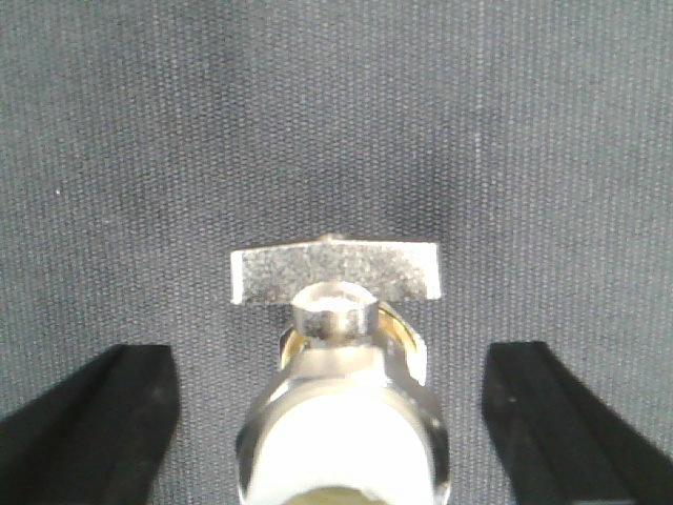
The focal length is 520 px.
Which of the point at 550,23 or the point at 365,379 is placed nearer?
the point at 365,379

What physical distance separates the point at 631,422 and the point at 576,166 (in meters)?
0.074

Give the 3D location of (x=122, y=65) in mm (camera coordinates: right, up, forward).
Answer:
(-59, 48, 153)

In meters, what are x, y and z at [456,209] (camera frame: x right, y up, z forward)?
(0.039, 0.006, 0.151)

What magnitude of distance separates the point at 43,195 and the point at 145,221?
32 mm

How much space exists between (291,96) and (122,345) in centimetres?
8.2

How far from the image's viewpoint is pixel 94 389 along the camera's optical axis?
91 mm

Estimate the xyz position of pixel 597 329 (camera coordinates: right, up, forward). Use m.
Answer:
(0.078, -0.029, 0.149)

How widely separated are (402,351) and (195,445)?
91 mm

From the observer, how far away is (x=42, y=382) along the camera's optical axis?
0.173 meters

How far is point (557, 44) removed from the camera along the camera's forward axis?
14.7 centimetres

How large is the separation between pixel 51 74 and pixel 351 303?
0.118 metres

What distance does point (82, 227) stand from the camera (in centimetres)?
16.2

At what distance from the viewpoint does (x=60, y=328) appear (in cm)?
16.5

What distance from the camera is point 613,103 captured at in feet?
0.478

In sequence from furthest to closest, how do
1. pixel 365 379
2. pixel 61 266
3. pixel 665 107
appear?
pixel 61 266, pixel 665 107, pixel 365 379

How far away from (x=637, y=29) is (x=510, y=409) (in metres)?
0.111

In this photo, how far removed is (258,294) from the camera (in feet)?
0.388

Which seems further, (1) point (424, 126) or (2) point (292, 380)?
(1) point (424, 126)

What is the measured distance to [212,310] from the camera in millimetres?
161

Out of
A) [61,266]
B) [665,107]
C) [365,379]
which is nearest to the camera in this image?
[365,379]

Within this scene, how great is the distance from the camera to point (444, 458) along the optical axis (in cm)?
9.7
